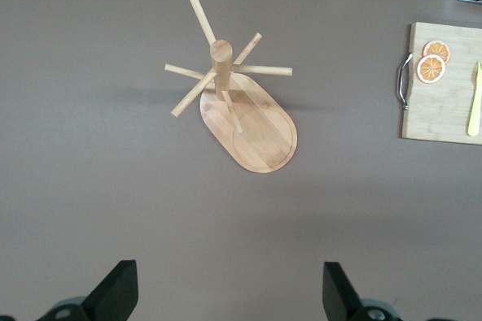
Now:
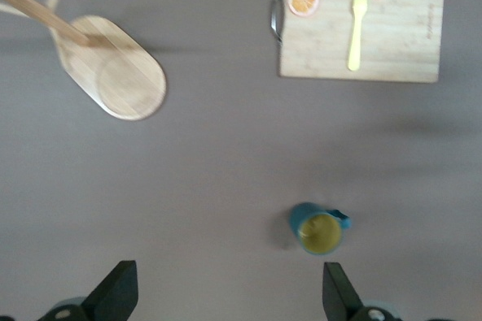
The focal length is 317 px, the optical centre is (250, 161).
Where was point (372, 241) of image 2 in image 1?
[479, 302]
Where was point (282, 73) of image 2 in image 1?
[406, 135]
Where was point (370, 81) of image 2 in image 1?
out of view
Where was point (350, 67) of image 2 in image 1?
[469, 132]
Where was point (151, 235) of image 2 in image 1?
[268, 286]
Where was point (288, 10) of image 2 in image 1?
[416, 78]
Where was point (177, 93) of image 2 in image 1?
[305, 149]
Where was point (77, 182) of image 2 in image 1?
[202, 230]
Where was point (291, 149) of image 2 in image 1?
[407, 208]
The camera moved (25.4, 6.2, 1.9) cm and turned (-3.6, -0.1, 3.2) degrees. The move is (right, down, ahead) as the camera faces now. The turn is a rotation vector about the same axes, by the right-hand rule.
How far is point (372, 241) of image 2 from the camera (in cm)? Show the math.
In image 1: (479, 302)
Lens distortion: small
Corrected for the turn = (479, 302) rotated by (3.6, 0.1, -3.2) degrees = (481, 266)
Shift in x = 481 - 372 = 109 px
Pixels from centre = 481 - 250 = 231 px
Depth = (focal length · move right - pixels from centre · move ahead) / shift = (317 · 25.4 - 231 · 1.9) / 109 = (8051.8 - 438.9) / 109 = 7612.9 / 109 = 69.8 cm
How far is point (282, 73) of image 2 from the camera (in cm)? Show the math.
In image 1: (406, 135)
Lens distortion: small
Corrected for the turn = (406, 135) rotated by (3.6, 0.1, -3.2) degrees = (406, 106)
Shift in x = 406 - 282 = 124 px
Pixels from centre = 406 - 250 = 156 px
Depth = (focal length · move right - pixels from centre · move ahead) / shift = (317 · 25.4 - 156 · 1.9) / 124 = (8051.8 - 296.4) / 124 = 7755.4 / 124 = 62.5 cm
